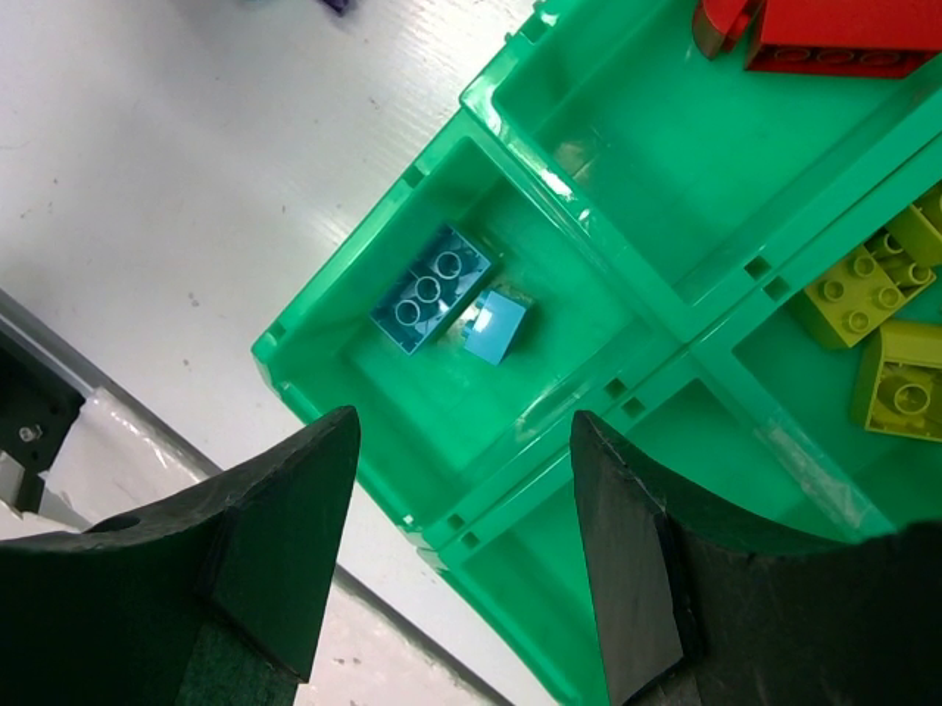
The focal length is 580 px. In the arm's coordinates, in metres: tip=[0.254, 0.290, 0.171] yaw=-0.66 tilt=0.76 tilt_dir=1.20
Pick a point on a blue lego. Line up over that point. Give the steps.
Blue lego: at (433, 290)
Spot straight below the gripper: (552, 342)
Error right in the picture ≈ -0.059 m
Error up in the picture ≈ 0.027 m
Picture right, in the arm's axes = (cos(yaw), sin(yaw)) = (cos(-0.66), sin(-0.66)) = (0.790, -0.613)
Picture up, in the arm's axes = (-sin(yaw), cos(yaw)) = (0.613, 0.790)
Move = error right × picture right + error up × picture up = -0.059 × (0.790, -0.613) + 0.027 × (0.613, 0.790) = (-0.030, 0.057) m
New position = tip + move = (0.254, 0.290) + (-0.030, 0.057) = (0.224, 0.347) m
Distance to move = √((-0.030)² + 0.057²) = 0.064 m
Lined up to begin with (within 0.02 m)? 0.064 ≥ 0.02, so no
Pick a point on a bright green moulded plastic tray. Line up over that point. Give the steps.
Bright green moulded plastic tray: at (658, 191)
Spot straight below the gripper: (552, 342)
Error right in the picture ≈ 0.049 m
Error up in the picture ≈ 0.074 m
Picture right, in the arm's axes = (cos(yaw), sin(yaw)) = (cos(-0.66), sin(-0.66)) = (0.790, -0.613)
Picture up, in the arm's axes = (-sin(yaw), cos(yaw)) = (0.613, 0.790)
Move = error right × picture right + error up × picture up = 0.049 × (0.790, -0.613) + 0.074 × (0.613, 0.790) = (0.084, 0.028) m
New position = tip + move = (0.254, 0.290) + (0.084, 0.028) = (0.338, 0.318) m
Distance to move = √(0.084² + 0.028²) = 0.089 m
Lined up to begin with (within 0.02 m)? 0.089 ≥ 0.02, so no
